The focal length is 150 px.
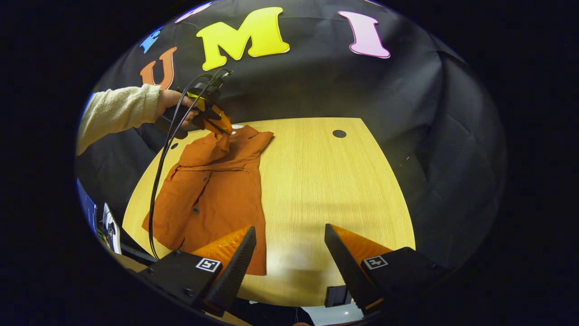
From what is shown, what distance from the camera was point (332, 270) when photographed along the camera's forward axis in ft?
0.723

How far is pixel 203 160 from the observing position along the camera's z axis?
474mm

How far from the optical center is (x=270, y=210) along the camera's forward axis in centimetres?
34.4

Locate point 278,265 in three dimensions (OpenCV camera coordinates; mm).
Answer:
(-24, 234, 241)

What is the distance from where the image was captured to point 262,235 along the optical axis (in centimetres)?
29.1

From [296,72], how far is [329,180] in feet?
1.476

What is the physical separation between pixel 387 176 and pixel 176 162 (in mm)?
841

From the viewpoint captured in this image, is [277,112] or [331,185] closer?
[331,185]

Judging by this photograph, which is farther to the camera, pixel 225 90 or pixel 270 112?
pixel 270 112

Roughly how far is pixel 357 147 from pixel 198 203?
1.843 ft

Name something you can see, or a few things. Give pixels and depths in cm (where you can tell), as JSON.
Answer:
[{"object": "black cable", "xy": [153, 197]}, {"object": "cream sleeve", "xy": [121, 111]}, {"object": "table", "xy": [325, 190], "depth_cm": 37.2}]

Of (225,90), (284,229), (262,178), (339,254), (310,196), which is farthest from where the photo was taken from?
(225,90)

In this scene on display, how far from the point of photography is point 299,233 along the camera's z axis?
0.294 metres

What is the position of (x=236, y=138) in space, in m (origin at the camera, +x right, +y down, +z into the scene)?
(-0.225, -0.136, 0.574)

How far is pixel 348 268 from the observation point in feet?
0.242

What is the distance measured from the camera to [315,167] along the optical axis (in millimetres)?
433

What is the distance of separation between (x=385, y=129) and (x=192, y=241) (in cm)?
93.0

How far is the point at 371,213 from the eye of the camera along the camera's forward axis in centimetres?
30.3
